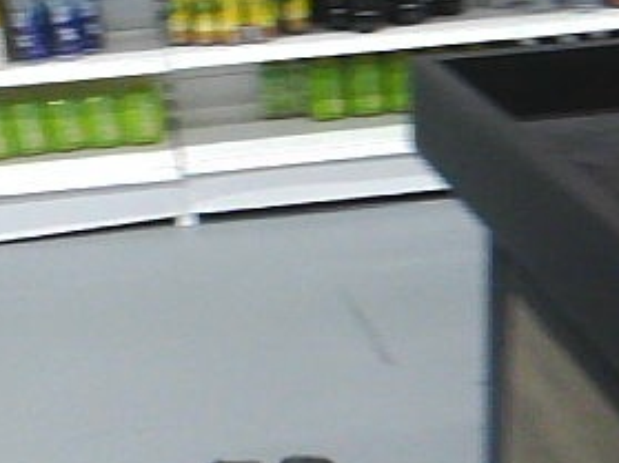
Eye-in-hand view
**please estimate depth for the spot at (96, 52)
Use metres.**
2.74 m.

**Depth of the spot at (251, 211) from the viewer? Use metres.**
2.81 m.

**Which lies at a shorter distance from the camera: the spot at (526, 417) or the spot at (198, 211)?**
The spot at (526, 417).

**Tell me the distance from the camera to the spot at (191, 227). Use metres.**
2.74 m.

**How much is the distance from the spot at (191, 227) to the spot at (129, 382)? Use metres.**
0.77 m.

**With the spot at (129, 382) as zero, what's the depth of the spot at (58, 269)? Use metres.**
0.50 m.

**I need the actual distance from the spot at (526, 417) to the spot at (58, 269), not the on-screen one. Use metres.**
1.61 m.

